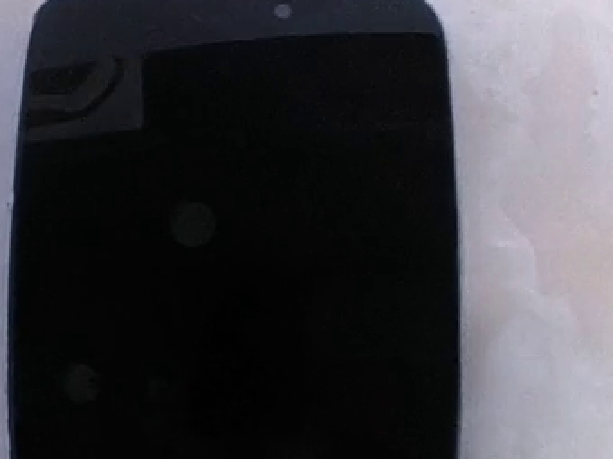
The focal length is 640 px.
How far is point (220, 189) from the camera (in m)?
0.10
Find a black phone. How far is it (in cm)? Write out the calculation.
Position in the image: (233, 360)
Edge pixels: (9, 357), (458, 357)
Size in the image = 458 - 9 = 449 px
Real size: about 7.0 cm
Depth = focal length * real size / size in the image = 640 * 7.0 / 449 = 10.0 cm
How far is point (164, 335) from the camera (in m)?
0.10
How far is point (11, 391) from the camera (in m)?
0.09
